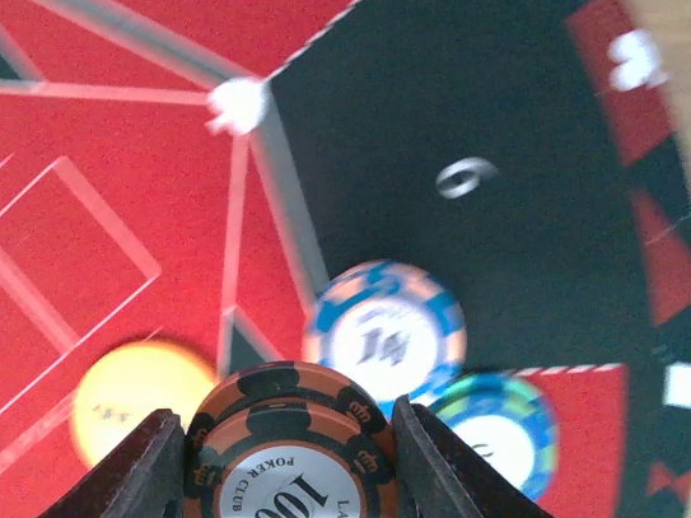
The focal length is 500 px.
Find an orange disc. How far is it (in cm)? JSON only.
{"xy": [134, 404], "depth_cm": 15.0}
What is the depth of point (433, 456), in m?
0.073
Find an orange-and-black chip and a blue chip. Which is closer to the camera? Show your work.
Orange-and-black chip: pixel (293, 483), depth ≈ 8.8 cm
Blue chip: pixel (386, 330), depth ≈ 13.0 cm
Depths: 8.8 < 13.0
Closer to the camera: orange-and-black chip
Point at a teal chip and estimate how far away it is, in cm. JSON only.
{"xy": [496, 428], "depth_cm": 14.2}
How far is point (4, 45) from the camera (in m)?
0.144
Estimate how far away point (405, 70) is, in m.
0.138
